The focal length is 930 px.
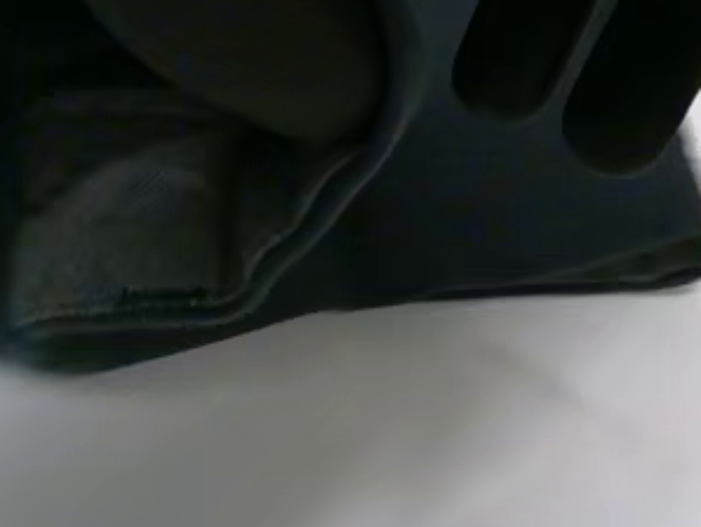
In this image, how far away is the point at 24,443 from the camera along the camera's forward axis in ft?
0.664

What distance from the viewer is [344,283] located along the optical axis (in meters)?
0.246

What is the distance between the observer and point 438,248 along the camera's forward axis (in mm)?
263

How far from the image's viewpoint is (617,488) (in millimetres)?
255

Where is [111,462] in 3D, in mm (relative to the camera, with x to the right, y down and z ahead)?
(-49, 41, 207)

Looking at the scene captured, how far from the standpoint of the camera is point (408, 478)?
0.231 m

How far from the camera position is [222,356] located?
8.87 inches

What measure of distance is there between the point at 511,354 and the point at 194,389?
0.089 metres

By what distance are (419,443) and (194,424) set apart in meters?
0.056

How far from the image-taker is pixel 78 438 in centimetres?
20.6

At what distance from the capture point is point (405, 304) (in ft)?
0.827

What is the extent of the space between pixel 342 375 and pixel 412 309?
0.029 metres

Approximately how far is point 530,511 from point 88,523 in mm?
107

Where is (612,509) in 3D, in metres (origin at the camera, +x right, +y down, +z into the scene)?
(0.072, 0.068, 0.251)

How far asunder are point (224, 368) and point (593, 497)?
0.348 ft

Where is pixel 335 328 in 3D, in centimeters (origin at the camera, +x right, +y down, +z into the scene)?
(-0.3, 1.6, 24.0)

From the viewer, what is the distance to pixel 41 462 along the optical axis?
0.663ft
